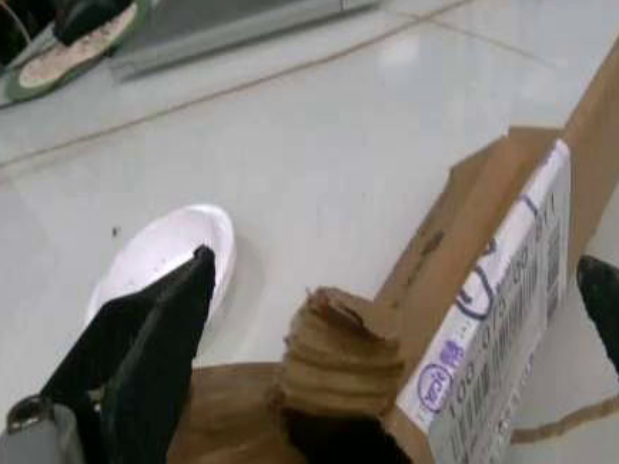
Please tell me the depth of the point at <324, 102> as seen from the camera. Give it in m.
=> About 0.355 metres
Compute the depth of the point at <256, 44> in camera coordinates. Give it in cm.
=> About 46.1 centimetres
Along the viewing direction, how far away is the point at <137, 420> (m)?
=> About 0.086 metres
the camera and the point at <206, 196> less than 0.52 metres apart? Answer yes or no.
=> Yes
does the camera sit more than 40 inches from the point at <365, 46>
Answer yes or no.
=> No
